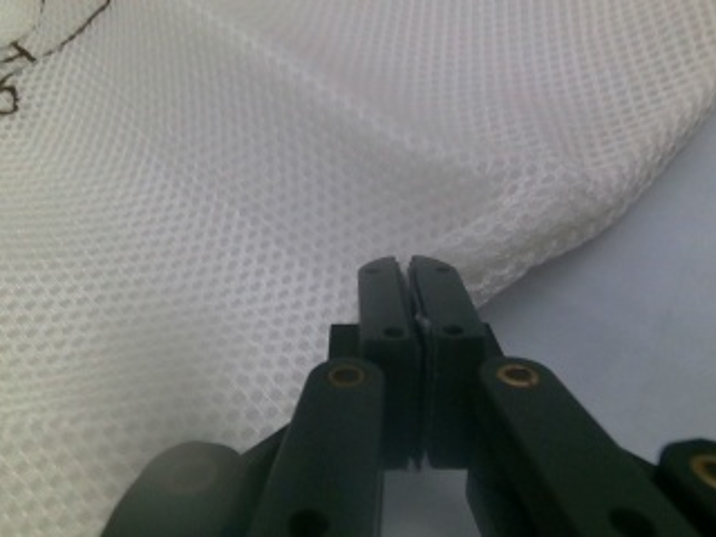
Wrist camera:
Quick one: depth of the spot at (448, 269)? In inches, please. Digits only.
3.7
From the camera, how far is the spot at (670, 350)? In inches, please. Digits only.
5.0
Determine whether the spot at (408, 249) is located at a distance greater than 3.7 inches from the camera. Write 1 for yes and 0 for no.
1
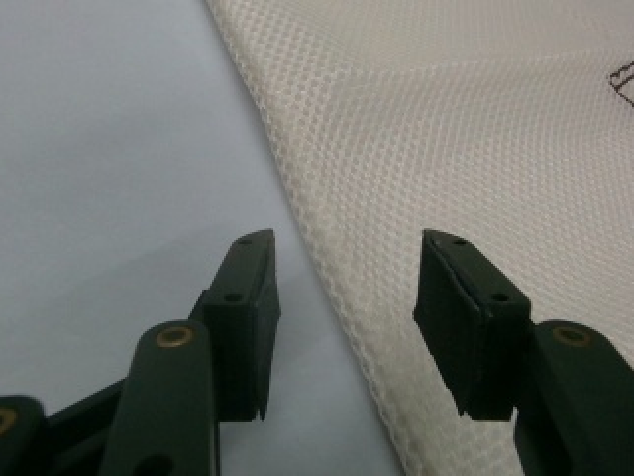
Quick one: depth of the spot at (399, 233)? In inches, please. Digits only.
5.5
From the camera, how far is the spot at (175, 342)? In inches, please. Digits only.
2.7
Determine whether the spot at (48, 256) is located at a distance greater than 9 inches from the camera. Write 1 for yes and 0 for no.
0
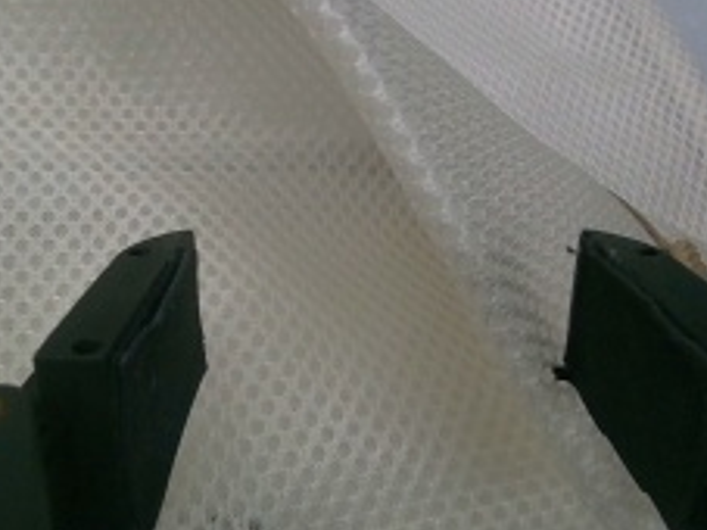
Quick one: depth of the spot at (341, 182)? In inches, please. Digits only.
6.9
From the camera, how far is the spot at (512, 54)? In inches, please. Digits only.
8.4
Determine whether the spot at (590, 328) is located at a distance greater than 1.7 inches from the camera. Write 1 for yes and 0 for no.
1
